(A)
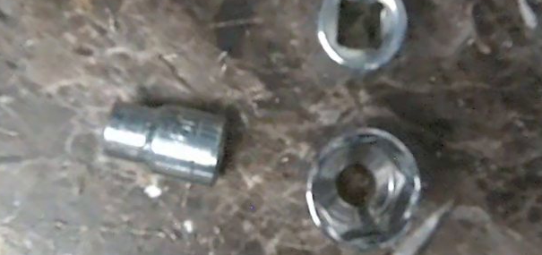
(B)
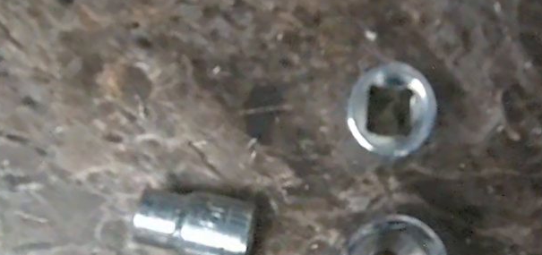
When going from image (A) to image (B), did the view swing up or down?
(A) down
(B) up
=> (B) up
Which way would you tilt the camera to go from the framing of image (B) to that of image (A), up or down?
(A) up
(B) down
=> (B) down
